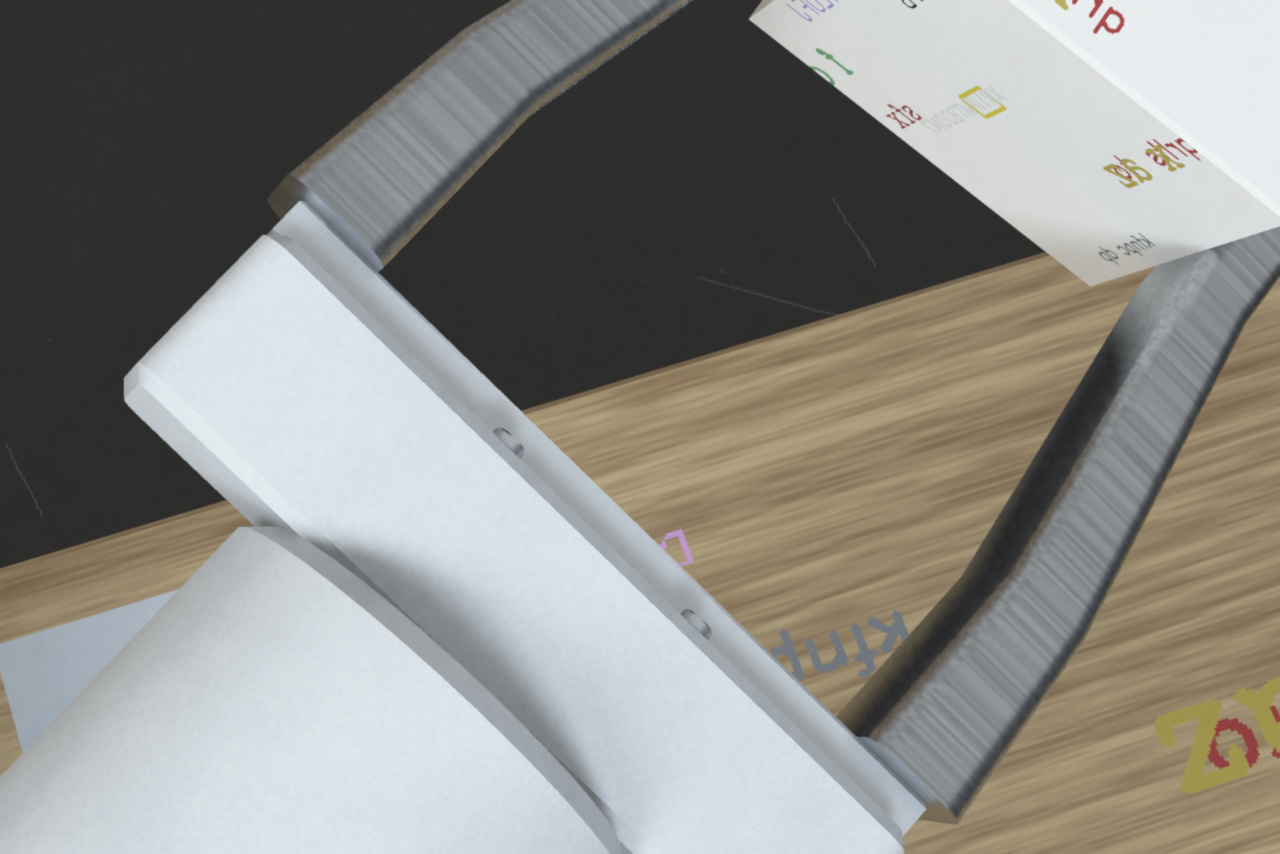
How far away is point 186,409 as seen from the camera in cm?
39.8

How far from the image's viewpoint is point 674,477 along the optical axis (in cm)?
67.2

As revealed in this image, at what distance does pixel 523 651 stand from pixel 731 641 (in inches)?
1.22

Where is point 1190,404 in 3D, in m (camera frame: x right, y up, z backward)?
(0.075, 0.003, -0.433)

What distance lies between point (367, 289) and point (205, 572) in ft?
0.138

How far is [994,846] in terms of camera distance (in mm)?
639

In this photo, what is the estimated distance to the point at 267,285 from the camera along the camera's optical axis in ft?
1.315

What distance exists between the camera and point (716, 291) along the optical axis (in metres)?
1.374

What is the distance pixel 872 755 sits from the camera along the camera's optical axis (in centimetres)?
42.4

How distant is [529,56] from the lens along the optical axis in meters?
0.414

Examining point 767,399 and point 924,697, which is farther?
point 767,399

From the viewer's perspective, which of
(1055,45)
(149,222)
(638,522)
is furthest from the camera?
(149,222)

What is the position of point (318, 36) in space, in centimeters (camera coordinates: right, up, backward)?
(-14.3, 17.4, -142.5)

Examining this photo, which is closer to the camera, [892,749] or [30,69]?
[892,749]

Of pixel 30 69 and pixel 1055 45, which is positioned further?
pixel 30 69

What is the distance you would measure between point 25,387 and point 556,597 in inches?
38.42

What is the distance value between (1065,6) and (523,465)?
91 mm

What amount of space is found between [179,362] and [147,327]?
0.977 metres

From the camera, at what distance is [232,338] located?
0.399 meters

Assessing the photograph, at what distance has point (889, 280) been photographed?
1.377 metres

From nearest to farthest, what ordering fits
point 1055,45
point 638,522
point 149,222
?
point 1055,45 < point 638,522 < point 149,222

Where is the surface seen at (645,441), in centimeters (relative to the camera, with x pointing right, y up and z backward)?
(0.1, -0.3, -67.6)

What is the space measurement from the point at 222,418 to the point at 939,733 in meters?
0.102
